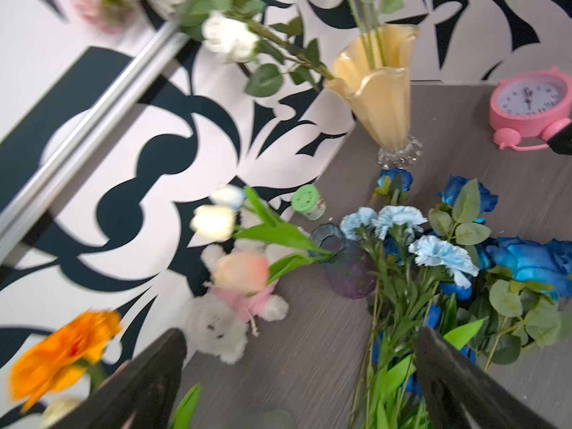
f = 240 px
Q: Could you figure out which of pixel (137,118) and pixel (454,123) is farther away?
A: pixel (454,123)
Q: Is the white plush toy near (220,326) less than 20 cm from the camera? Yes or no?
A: no
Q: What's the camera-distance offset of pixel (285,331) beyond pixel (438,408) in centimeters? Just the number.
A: 39.5
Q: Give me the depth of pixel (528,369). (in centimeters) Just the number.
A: 27.8
